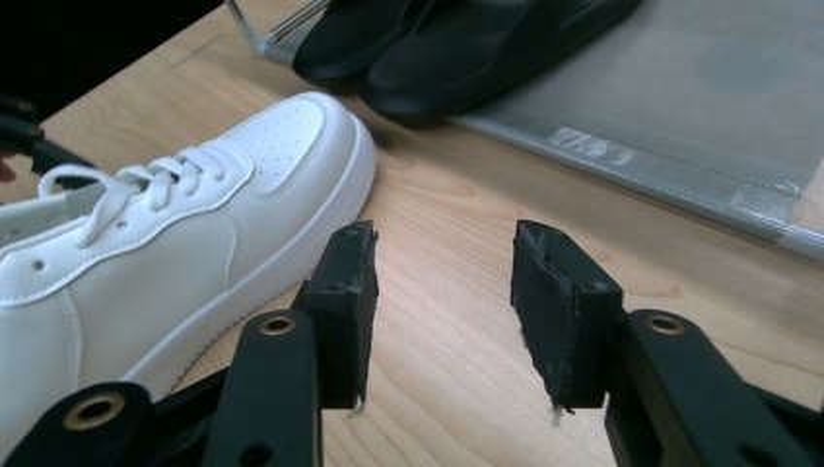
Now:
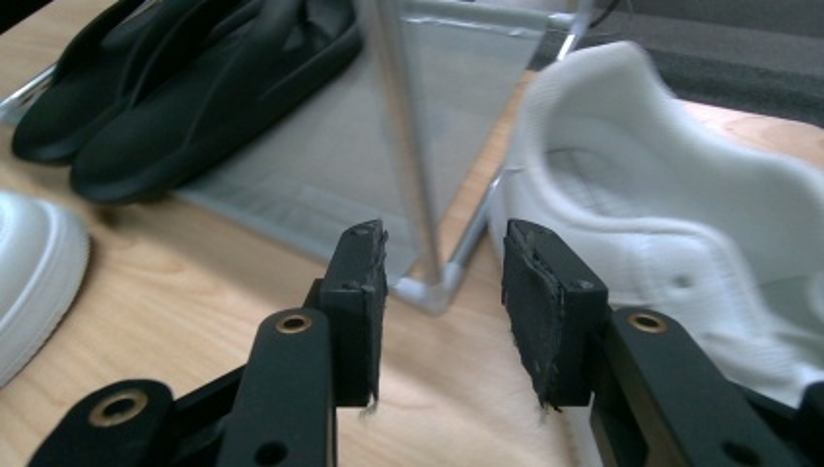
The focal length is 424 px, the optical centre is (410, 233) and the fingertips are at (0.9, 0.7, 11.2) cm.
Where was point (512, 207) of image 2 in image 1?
out of view
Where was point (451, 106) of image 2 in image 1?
[796, 47]
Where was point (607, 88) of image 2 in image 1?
out of view
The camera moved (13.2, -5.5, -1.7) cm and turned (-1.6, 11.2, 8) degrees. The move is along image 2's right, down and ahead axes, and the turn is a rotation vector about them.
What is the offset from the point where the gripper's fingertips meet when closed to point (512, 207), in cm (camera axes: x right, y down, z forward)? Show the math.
In image 1: out of view, so can't triangulate
Depth by eye ≈ 18.0 cm
Right of the camera = (x - centre x) × depth / focal length = (512 - 410) × 18.0 / 424 = 4.3 cm
Down from the camera = (y - centre y) × depth / focal length = (207 - 233) × 18.0 / 424 = -1.1 cm
From the fingertips = (right, down, depth) - fingertips = (4.3, -1.1, 18.0) - (0.9, 0.7, 11.2) = (3.4, -1.8, 6.8) cm
Between the fingers? no
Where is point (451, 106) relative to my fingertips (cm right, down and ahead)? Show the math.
In image 1: (796, 47)
Lens distortion: small
With the camera's turn undone = (796, 47) rotated by (1.6, -11.2, -8) degrees = (645, 18)
Parallax in x = 645 - 451 = 194 px
Pixels from centre = 645 - 410 = 235 px
Depth = (focal length × move right - pixels from centre × move ahead) / parallax = (424 × 13.2 - 235 × (-1.7)) / 194 = (5596.8 - (-399.5)) / 194 = 5996.3 / 194 = 30.9 cm
Right of the camera = (x - centre x) × depth / focal length = (451 - 410) × 30.9 / 424 = 3.0 cm
Down from the camera = (y - centre y) × depth / focal length = (106 - 233) × 30.9 / 424 = -9.3 cm
From the fingertips = (right, down, depth) - fingertips = (3.0, -9.3, 30.9) - (0.9, 0.7, 11.2) = (2.1, -10.0, 19.7) cm
Between the fingers? no
